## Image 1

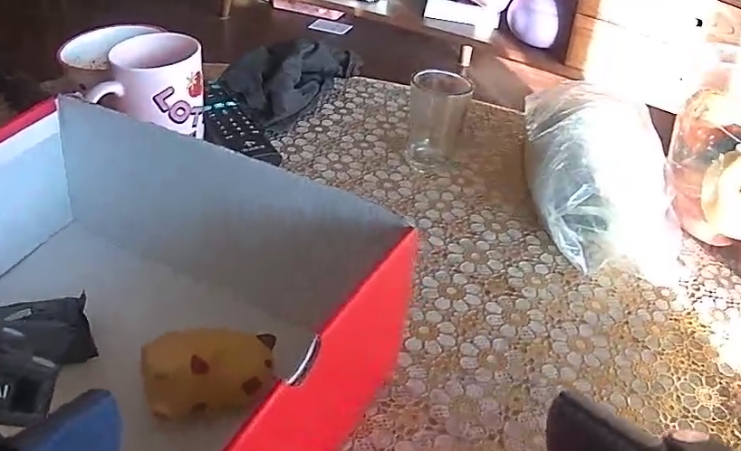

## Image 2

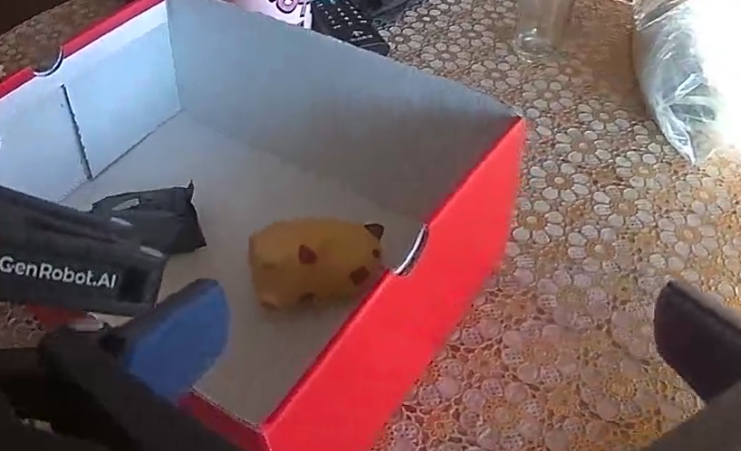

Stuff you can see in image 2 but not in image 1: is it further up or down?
down

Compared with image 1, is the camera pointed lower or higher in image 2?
lower

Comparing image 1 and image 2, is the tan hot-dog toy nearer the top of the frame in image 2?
yes

